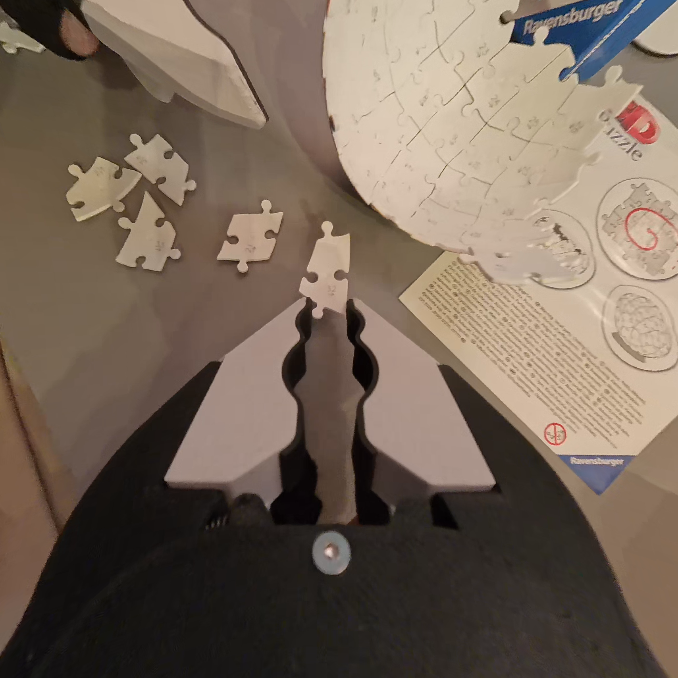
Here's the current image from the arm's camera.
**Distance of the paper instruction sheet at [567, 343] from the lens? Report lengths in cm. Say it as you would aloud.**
eighteen centimetres

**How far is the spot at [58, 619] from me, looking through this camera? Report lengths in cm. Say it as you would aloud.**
five centimetres

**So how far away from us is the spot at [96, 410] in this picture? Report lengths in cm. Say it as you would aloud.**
sixteen centimetres

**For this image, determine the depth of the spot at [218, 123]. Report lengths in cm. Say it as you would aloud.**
eighteen centimetres

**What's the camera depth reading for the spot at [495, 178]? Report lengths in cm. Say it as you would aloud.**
sixteen centimetres

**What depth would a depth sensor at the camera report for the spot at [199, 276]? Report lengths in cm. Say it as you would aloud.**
seventeen centimetres

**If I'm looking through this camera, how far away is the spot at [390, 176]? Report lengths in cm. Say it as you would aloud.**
fifteen centimetres

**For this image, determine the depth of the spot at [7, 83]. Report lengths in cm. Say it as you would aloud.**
seventeen centimetres

